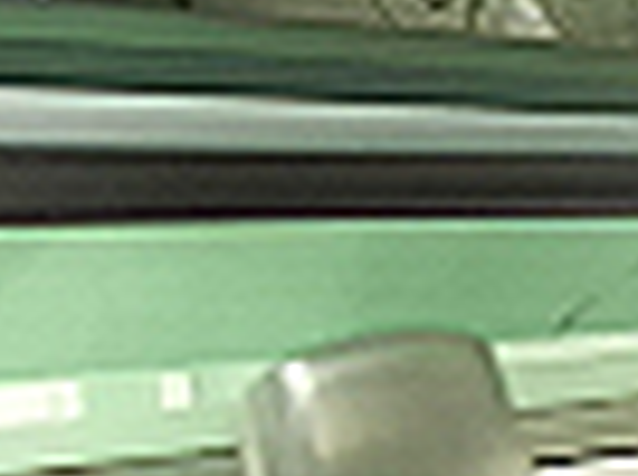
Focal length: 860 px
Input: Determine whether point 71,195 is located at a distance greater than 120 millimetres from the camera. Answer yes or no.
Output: Yes.
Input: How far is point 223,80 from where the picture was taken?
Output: 164 millimetres.
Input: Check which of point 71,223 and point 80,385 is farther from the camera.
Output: Point 80,385.
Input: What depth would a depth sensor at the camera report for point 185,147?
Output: 167 millimetres.
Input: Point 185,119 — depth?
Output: 166 millimetres.
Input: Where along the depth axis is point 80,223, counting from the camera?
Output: 160 millimetres.
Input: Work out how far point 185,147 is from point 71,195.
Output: 22 millimetres.
